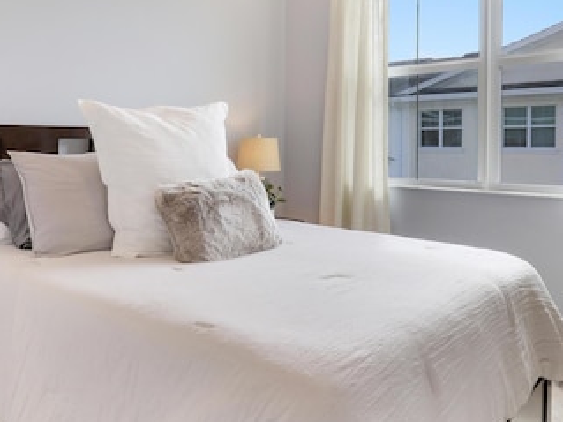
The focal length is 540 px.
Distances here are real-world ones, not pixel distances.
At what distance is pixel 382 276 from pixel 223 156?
1.00 metres

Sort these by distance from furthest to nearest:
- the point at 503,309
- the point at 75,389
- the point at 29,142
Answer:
the point at 29,142, the point at 503,309, the point at 75,389

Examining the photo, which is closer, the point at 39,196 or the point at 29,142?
the point at 39,196

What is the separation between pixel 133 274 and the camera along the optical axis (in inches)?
64.1

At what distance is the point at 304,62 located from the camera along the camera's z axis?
157 inches

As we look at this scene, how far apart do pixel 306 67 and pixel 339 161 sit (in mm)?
813

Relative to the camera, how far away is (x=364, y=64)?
352 centimetres

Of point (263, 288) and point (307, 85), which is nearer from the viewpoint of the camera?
point (263, 288)

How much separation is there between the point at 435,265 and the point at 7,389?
53.2 inches

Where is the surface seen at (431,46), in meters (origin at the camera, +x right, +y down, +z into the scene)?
(0.97, -1.08, 3.54)

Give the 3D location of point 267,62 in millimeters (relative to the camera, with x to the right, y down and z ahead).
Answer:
(-116, -1123, 3957)

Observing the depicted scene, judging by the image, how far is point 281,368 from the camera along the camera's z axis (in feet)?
3.44

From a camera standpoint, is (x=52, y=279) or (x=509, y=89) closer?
(x=52, y=279)

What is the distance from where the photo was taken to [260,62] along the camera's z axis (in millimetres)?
3896

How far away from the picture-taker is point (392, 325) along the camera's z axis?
4.13 feet

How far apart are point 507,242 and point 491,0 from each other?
1.43m

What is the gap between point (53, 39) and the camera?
101 inches

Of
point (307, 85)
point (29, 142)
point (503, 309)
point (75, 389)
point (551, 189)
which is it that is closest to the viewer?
point (75, 389)

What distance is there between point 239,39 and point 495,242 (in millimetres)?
2106

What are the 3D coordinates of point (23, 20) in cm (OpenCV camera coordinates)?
(-127, -94, 244)

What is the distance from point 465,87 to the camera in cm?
345

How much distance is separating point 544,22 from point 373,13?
976mm

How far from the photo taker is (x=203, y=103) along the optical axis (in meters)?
3.49
